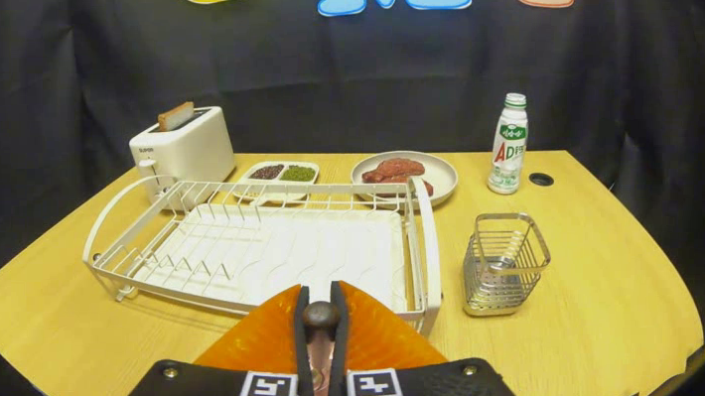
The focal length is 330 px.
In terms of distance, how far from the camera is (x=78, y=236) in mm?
459

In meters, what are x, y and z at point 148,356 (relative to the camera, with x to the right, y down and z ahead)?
(-0.213, 0.212, 0.264)

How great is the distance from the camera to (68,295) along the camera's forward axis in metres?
0.32

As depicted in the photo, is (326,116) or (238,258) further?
(326,116)

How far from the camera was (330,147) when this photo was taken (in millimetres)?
786

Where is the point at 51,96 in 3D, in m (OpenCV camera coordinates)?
(-0.873, -0.301, 0.591)

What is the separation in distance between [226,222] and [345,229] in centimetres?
19.6

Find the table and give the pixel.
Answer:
(602,324)

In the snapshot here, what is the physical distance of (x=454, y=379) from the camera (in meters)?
0.07

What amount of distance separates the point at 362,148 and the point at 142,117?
0.64 m

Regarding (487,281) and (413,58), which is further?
(413,58)

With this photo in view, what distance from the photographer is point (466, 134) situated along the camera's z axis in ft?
2.40

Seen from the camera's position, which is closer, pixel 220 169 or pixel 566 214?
pixel 566 214

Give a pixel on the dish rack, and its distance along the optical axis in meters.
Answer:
(263, 249), 0.449 meters

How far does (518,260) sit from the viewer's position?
1.159 ft

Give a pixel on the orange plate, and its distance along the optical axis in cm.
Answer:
[265, 339], 9.8 cm

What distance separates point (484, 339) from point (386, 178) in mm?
398

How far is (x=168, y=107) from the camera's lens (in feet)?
2.47

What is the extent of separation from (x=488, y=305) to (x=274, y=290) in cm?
24.6

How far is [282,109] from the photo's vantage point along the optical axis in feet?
2.43
